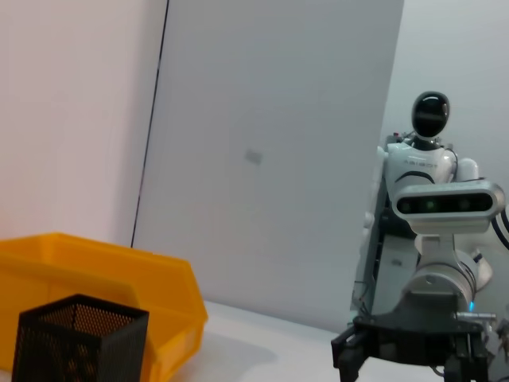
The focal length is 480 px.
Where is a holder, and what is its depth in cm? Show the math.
Pixel: (79, 339)
Opposite edges: (17, 338), (145, 338)
Span in the image = 145 − 17 = 128 px
True span ≈ 9.6 cm
Depth = focal length × true span / span in the image = 480 × 9.6 / 128 = 36.0 cm
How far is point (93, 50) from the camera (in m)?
0.724
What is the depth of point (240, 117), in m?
0.862
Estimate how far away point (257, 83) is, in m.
0.856
